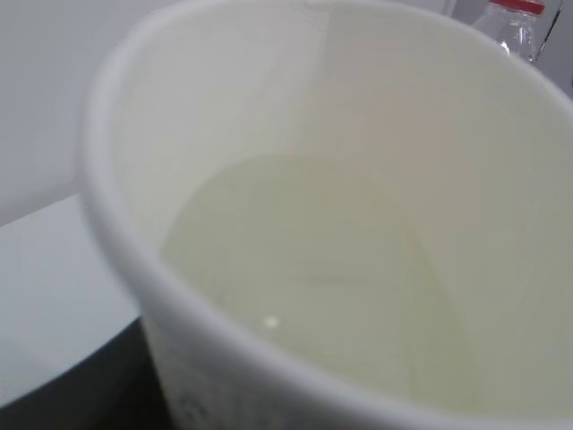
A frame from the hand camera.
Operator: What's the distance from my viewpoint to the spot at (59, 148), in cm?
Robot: Roughly 29.9 cm
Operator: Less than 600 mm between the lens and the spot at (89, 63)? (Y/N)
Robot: Y
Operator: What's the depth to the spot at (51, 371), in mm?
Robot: Roughly 208 mm
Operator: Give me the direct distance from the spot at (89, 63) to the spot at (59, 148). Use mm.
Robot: Roughly 61 mm
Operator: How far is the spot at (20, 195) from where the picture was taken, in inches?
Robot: Roughly 11.4 in
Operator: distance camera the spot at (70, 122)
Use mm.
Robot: Roughly 296 mm
